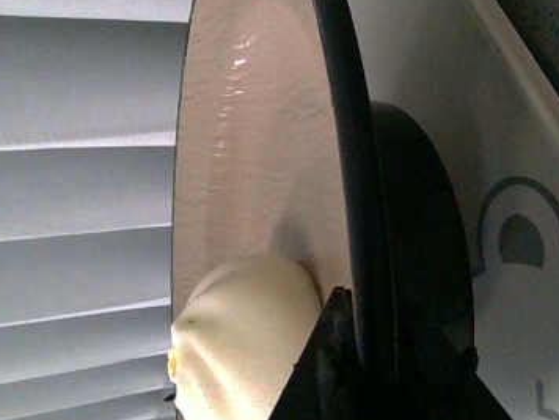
Out of pixel (536,159) and pixel (69,137), which one is the farther away?
pixel (69,137)
Out of pixel (281,279) and pixel (256,104), which one is the farther away?
pixel (256,104)
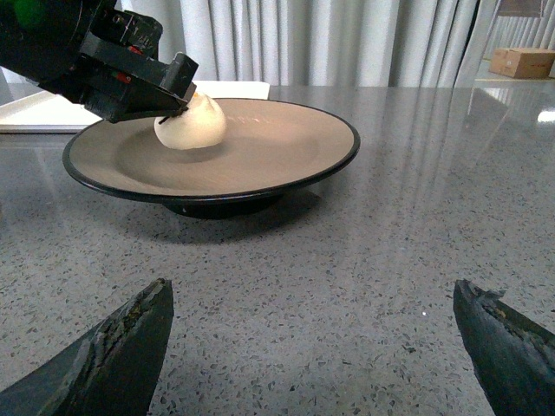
Out of pixel (450,375) and pixel (388,284), which one is the farther away?
pixel (388,284)
Out of pixel (43,54) and pixel (207,365), which one is the farther away?
pixel (43,54)
